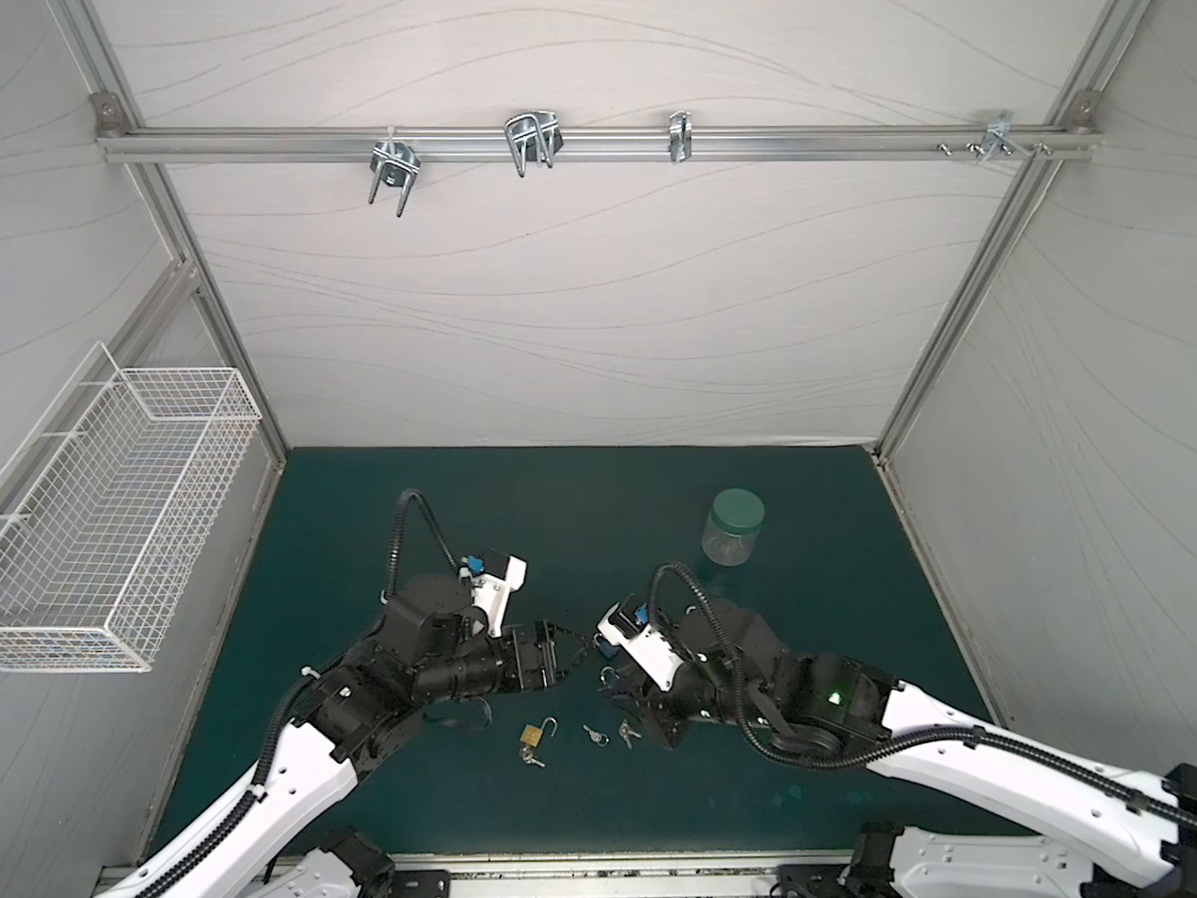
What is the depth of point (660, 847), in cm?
80.1
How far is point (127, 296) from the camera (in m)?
0.834
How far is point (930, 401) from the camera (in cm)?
114.6
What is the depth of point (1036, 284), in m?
0.903
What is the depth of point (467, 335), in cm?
108.7
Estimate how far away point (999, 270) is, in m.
0.965
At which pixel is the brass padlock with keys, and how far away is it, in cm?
(530, 736), 87.5 cm
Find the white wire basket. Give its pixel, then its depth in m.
(84, 547), 0.698 m
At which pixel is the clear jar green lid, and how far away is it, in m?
(728, 536), 1.027 m
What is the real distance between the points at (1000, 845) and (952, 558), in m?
0.639
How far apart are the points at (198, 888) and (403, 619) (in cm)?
22.3
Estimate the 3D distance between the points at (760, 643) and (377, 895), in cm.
47.4
